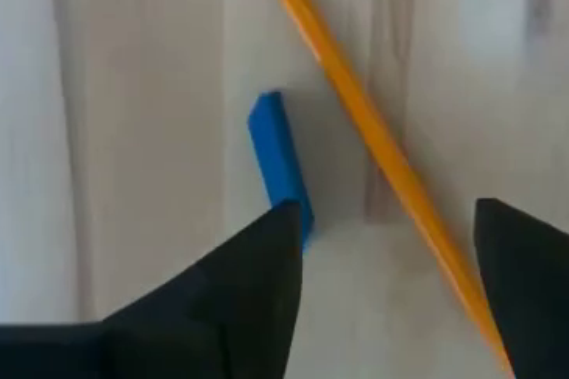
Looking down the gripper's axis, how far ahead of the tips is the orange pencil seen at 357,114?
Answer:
Around 1.8 in.
